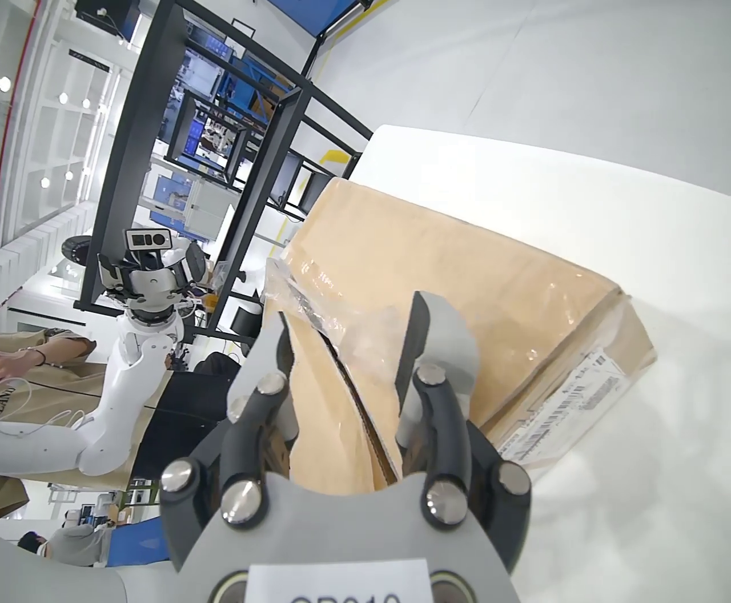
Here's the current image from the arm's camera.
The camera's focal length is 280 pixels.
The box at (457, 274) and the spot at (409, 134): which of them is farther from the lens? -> The spot at (409, 134).
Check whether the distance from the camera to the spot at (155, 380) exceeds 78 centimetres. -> No.
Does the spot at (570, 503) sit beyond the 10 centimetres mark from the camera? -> Yes.
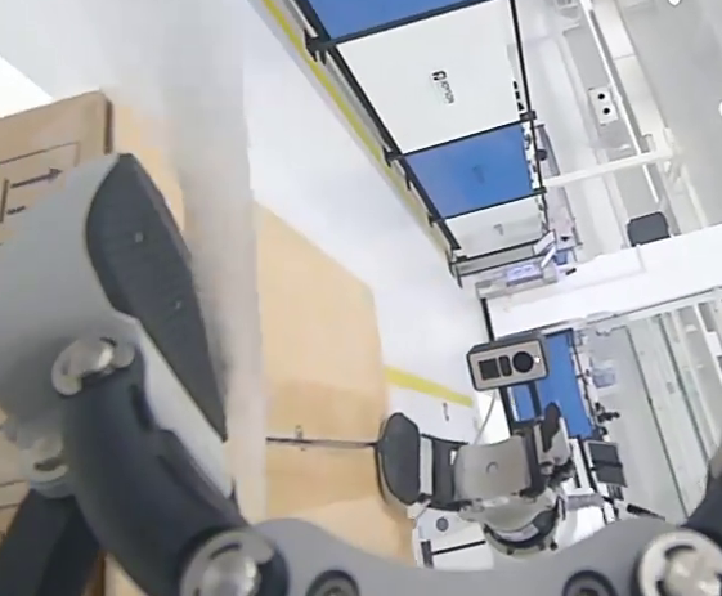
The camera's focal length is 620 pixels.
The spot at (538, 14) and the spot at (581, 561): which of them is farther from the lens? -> The spot at (538, 14).
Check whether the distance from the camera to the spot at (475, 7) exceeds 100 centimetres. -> Yes.
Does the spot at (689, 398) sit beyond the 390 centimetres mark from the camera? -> Yes.
